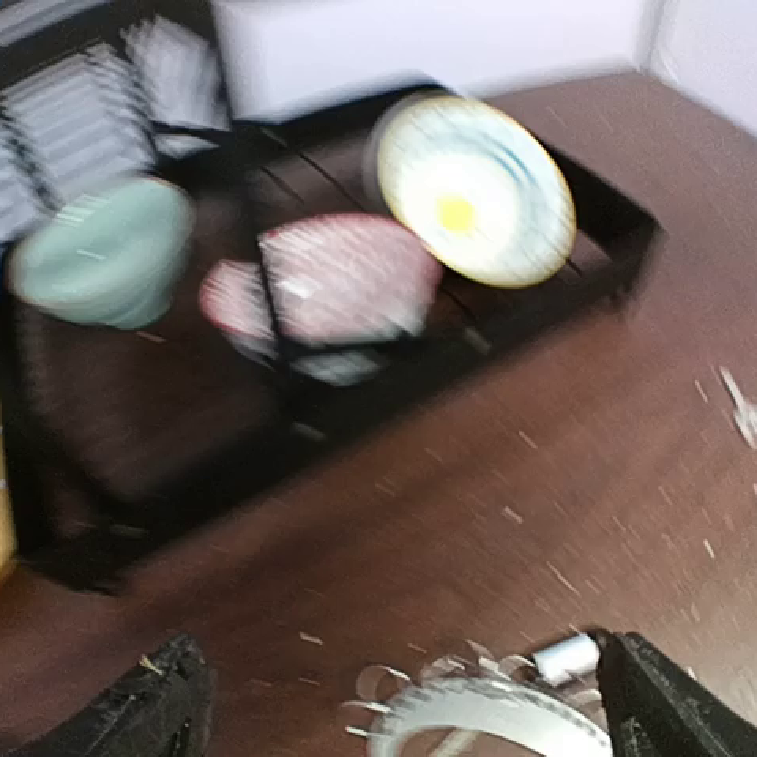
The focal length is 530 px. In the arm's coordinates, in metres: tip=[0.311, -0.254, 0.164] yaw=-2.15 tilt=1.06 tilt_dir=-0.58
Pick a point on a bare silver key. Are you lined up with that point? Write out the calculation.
Bare silver key: pixel (753, 417)
Going straight down, the gripper lands at: (413, 700)
Error right in the image: about 0.225 m
Error up in the image: about 0.149 m
Image right, in the arm's axes = (cos(yaw), sin(yaw)) = (cos(-2.15), sin(-2.15)) = (-0.547, -0.837)
Image up, in the arm's axes = (-sin(yaw), cos(yaw)) = (0.837, -0.547)
Move = error right * image right + error up * image up = 0.225 * (-0.547, -0.837) + 0.149 * (0.837, -0.547) = (0.002, -0.270) m
New position = tip + move = (0.311, -0.254) + (0.002, -0.270) = (0.313, -0.524) m
Distance to move = sqrt(0.002^2 + (-0.270)^2) = 0.270 m
Lined up (within 0.02 m)? 0.270 >= 0.02, so no
